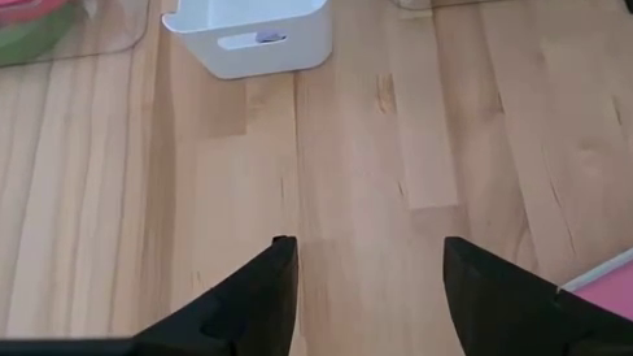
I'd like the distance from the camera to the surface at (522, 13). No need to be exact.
Approximately 39 centimetres.
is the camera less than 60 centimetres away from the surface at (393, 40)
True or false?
True.
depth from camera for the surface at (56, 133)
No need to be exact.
Estimated at 42 centimetres.
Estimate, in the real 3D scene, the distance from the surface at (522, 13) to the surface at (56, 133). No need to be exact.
About 46 centimetres.
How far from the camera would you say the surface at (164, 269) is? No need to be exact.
Close to 36 centimetres.
